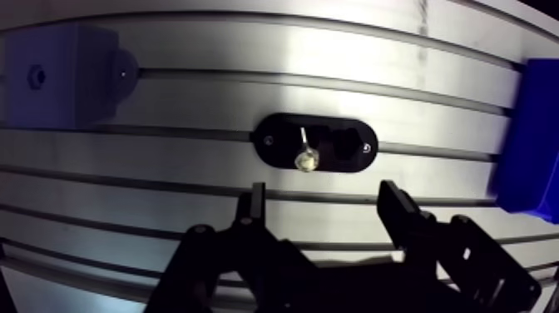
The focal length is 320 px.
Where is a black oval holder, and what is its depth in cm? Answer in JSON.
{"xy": [342, 137], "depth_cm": 23.9}
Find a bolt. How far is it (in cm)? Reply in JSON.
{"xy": [269, 139], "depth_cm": 25.6}
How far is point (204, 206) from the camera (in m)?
0.283
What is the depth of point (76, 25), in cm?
17.5
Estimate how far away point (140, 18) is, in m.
0.244
